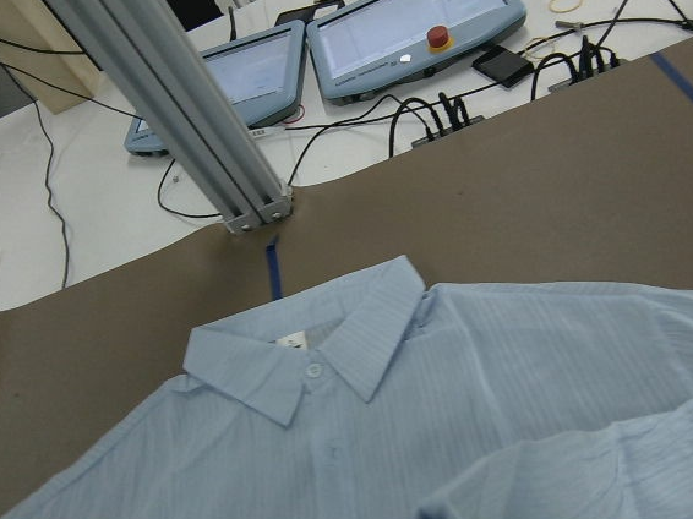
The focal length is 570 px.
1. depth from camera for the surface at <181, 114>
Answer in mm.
Its depth is about 457 mm.
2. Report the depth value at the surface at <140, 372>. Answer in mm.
Roughly 511 mm from the viewpoint.
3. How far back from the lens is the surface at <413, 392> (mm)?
409 mm or so.
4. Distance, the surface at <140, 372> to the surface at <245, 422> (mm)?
It's about 128 mm.
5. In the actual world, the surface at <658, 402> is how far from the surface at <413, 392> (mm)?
About 159 mm.
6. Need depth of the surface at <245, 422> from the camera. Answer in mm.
Its depth is about 443 mm.
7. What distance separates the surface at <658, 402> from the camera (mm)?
342 mm or so.
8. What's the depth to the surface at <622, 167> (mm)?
The surface at <622, 167> sits about 458 mm away.
